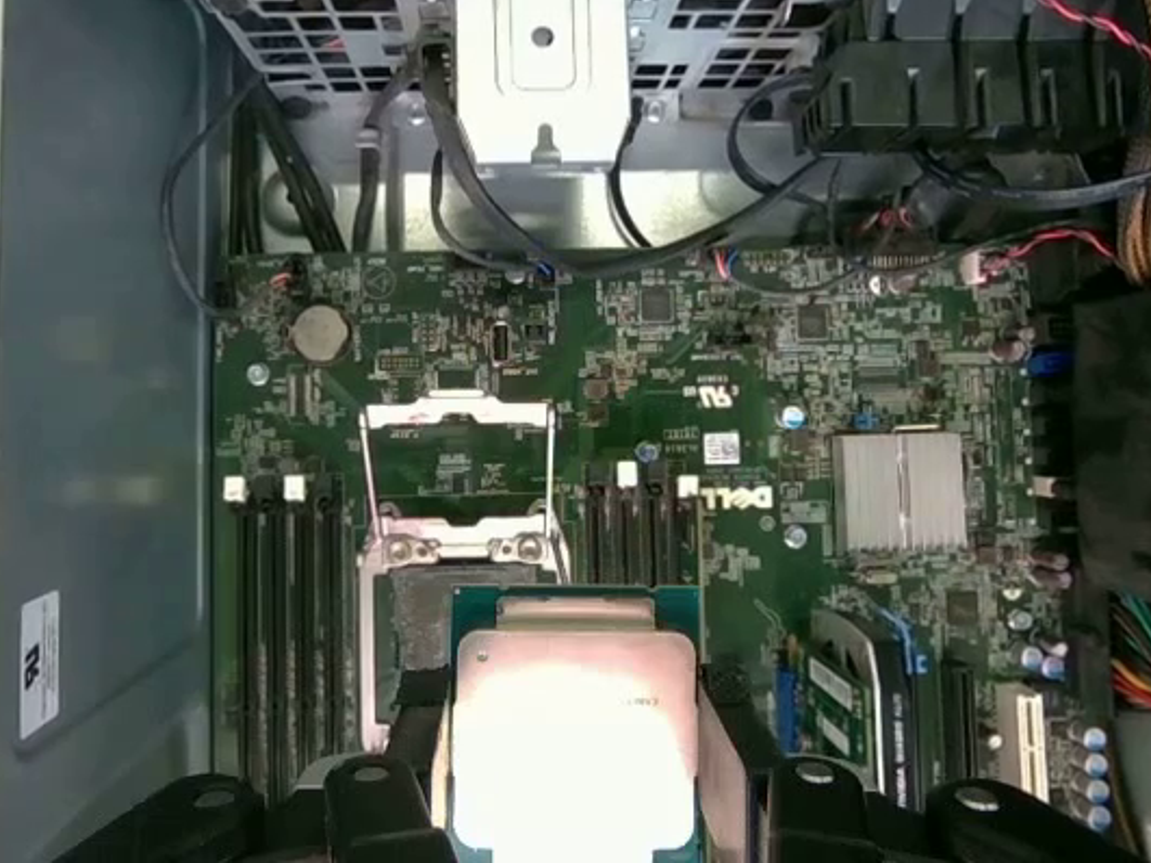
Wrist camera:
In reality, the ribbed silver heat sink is 4.7 centimeters wide.
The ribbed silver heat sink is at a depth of 30.5 centimeters.
